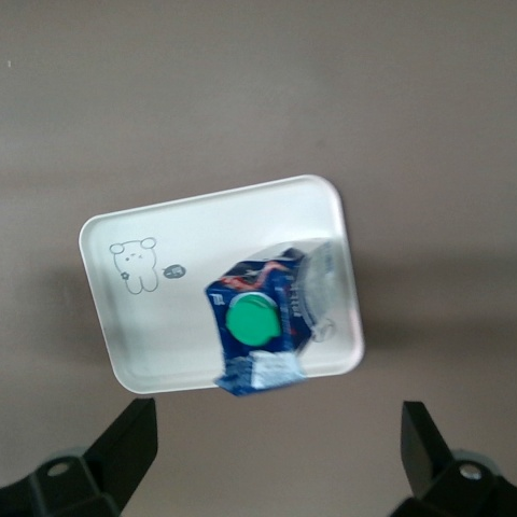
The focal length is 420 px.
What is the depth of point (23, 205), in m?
0.503
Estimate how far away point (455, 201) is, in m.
0.425
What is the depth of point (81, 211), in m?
0.493
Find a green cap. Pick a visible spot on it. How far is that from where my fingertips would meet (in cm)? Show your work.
Where the fingertips would meet: pixel (283, 411), depth ≈ 16.4 cm
Green cap: pixel (254, 325), depth ≈ 27.7 cm
Ahead = object depth - fingertip depth = 27.7 - 16.4 = 11.3 cm
Right of the fingertips ≈ -2.6 cm
Down from the fingertips ≈ -1.6 cm
Straight-line distance = sqrt(ahead^2 + right^2 + down^2) = sqrt(11.3^2 + (-2.6)^2 + (-1.6)^2) = 11.7 cm
